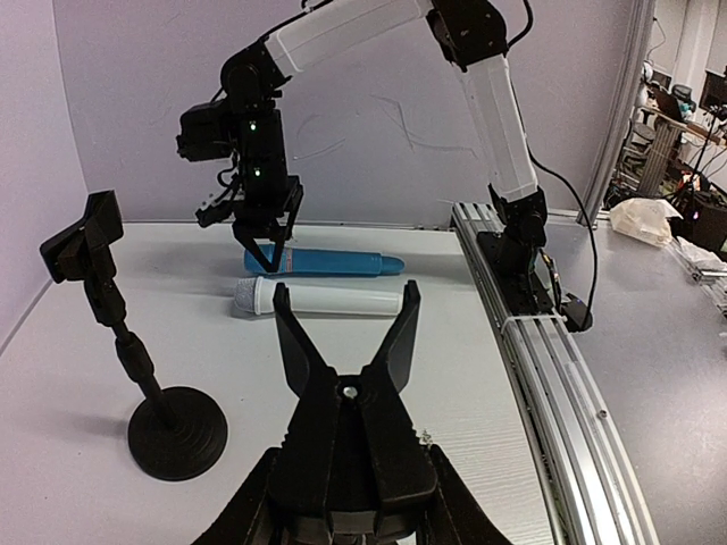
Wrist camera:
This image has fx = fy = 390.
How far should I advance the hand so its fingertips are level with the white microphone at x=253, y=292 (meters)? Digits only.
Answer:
0.356
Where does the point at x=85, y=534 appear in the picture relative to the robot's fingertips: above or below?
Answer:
below
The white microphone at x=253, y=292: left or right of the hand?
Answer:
left
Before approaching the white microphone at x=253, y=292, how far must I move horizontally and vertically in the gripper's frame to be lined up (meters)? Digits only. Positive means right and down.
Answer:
-0.126, 0.147
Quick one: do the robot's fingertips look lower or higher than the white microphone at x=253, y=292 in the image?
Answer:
lower
